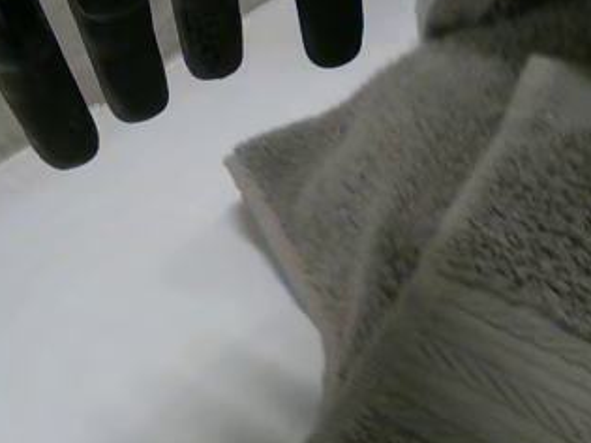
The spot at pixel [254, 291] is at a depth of 34.4 cm.
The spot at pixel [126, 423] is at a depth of 29.8 cm.
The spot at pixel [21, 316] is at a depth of 40.3 cm.
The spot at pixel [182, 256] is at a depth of 39.3 cm.
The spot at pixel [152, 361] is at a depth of 32.3 cm.
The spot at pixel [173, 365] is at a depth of 31.7 cm.
